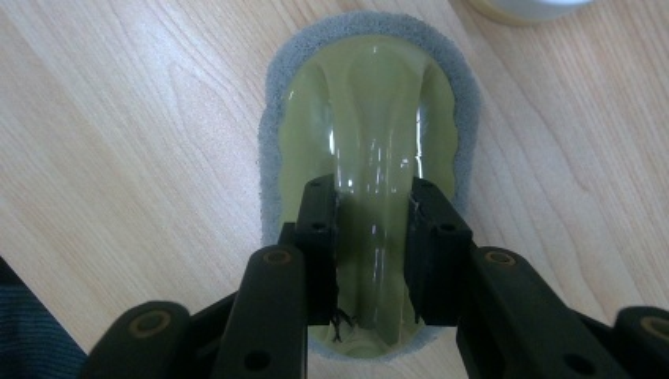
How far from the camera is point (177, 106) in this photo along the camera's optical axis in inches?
5.92

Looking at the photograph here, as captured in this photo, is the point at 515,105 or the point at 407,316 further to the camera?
the point at 515,105

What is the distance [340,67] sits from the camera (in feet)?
0.303

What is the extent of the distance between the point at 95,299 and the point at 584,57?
9.97 inches

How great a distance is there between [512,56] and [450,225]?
0.106 m

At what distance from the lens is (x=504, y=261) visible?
71 millimetres

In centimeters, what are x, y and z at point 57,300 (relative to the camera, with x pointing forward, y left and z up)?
(17.0, 13.8, -5.6)

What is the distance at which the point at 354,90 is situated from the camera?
9.1 centimetres

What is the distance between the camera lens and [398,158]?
0.091 meters

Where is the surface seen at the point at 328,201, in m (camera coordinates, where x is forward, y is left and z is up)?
(0.087, 0.001, -0.003)

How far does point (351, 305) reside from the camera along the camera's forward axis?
0.308ft

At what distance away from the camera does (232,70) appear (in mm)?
147

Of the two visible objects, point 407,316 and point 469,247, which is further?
point 407,316

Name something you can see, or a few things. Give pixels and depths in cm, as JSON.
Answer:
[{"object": "scrubber", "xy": [371, 133], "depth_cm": 9.1}]

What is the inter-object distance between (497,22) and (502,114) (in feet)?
0.125

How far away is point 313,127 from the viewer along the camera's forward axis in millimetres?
101

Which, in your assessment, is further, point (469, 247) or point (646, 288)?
point (646, 288)

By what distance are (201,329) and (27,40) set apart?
161 mm
